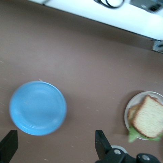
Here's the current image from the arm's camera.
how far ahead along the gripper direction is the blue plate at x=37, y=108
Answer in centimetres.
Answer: About 32.2 centimetres
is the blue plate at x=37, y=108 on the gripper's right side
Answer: No
